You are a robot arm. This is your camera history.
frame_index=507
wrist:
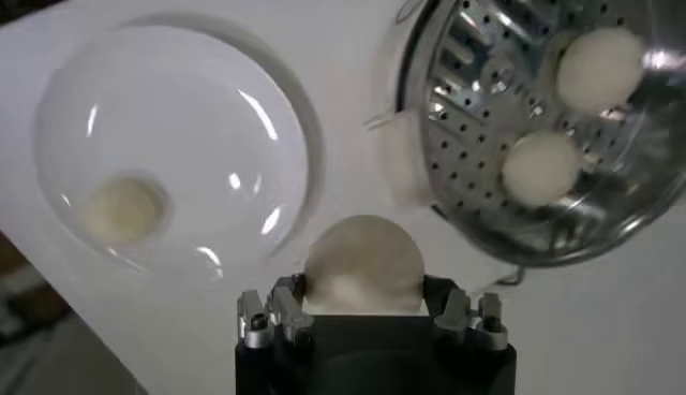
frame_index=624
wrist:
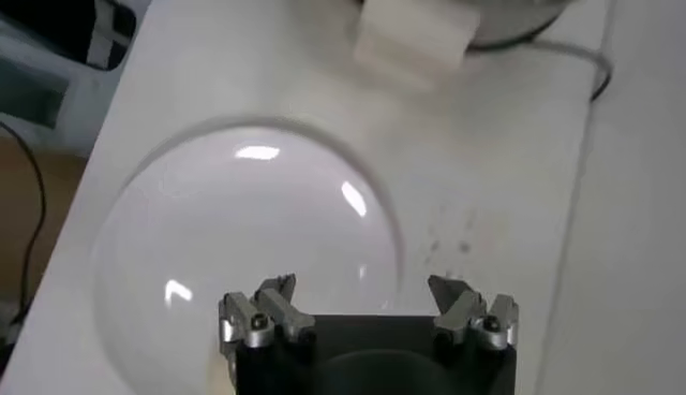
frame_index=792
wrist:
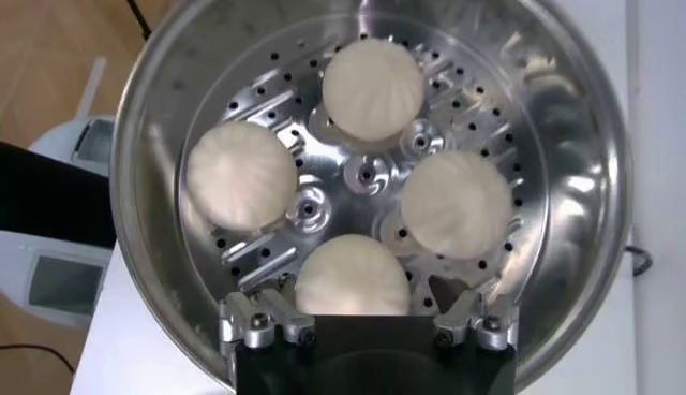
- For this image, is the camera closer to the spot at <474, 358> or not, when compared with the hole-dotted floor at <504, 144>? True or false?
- true
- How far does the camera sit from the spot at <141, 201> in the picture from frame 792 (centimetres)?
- The camera is 20.4 cm from the spot at <141, 201> in the picture from frame 792.
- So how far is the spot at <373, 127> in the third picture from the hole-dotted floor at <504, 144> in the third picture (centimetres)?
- Approximately 10.6 cm.
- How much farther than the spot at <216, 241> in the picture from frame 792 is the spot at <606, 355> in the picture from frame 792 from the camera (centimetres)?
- My estimate is 12.8 cm.
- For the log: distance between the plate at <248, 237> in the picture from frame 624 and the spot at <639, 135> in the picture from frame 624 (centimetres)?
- Close to 58.6 cm.
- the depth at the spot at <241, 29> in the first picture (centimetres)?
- That's 41.9 cm.
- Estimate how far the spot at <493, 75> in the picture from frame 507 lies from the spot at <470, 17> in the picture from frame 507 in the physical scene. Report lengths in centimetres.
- 5.8 cm or so.
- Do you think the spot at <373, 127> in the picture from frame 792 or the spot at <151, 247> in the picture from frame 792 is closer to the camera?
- That's the spot at <151, 247> in the picture from frame 792.
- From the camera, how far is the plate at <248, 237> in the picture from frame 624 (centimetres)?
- Estimated at 39.5 cm.
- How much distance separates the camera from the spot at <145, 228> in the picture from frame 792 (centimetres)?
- It's about 20.2 cm away.
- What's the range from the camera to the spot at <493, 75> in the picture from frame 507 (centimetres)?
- Somewhere near 34.3 cm.
